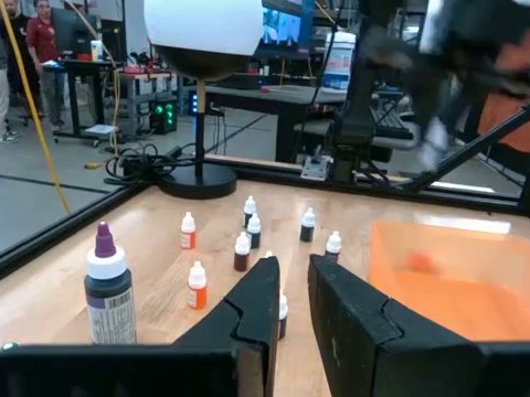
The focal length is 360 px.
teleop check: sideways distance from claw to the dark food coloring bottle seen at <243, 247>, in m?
left: 0.027

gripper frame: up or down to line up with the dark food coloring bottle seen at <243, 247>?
down

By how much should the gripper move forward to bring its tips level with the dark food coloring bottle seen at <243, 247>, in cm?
28.4

